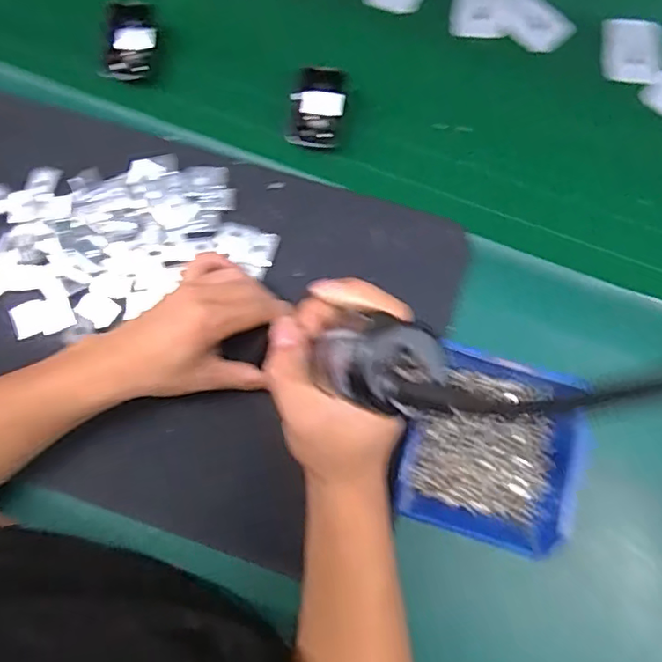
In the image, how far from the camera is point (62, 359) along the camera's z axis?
41.8 cm

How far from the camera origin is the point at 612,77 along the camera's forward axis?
0.507m

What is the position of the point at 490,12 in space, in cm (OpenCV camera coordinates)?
(15.6, -31.1, 51.7)

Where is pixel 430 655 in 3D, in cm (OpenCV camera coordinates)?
(7.4, 23.4, 44.0)

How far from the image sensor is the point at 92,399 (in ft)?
1.334

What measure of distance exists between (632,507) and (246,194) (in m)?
0.401

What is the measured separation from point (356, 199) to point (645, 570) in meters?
0.368

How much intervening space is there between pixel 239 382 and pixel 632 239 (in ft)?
1.159

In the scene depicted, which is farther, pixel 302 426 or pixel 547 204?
pixel 547 204

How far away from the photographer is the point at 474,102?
509 mm

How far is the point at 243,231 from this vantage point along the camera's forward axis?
1.551 ft

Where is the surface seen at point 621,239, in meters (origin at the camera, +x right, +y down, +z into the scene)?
(0.253, -0.080, 0.480)

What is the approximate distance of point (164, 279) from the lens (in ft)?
1.558

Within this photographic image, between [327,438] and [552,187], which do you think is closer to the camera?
[327,438]

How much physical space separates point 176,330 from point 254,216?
13.5cm

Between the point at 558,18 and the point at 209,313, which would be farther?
the point at 558,18

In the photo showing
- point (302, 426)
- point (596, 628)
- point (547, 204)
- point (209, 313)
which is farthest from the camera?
point (547, 204)

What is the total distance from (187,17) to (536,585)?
23.51 inches

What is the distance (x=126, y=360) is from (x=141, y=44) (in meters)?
0.319

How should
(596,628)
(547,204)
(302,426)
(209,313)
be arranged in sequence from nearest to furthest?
(302,426), (209,313), (596,628), (547,204)

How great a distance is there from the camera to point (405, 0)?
52.8 cm

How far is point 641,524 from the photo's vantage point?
451 millimetres

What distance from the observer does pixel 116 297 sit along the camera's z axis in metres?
0.474
